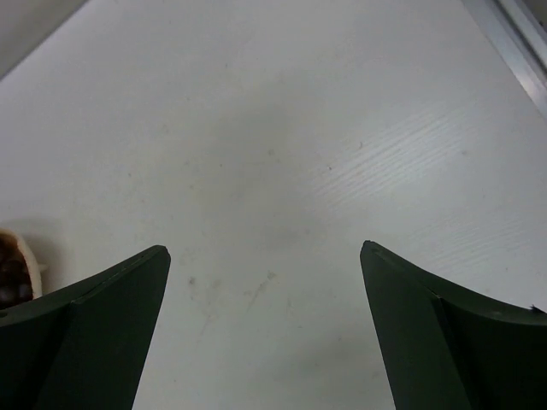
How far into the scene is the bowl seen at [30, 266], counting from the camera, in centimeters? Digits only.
43.0
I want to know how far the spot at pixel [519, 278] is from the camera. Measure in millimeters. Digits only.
281
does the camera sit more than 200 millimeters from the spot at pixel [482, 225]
Yes
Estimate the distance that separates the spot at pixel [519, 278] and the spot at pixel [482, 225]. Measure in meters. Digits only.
0.051
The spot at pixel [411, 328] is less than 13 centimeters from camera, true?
Yes
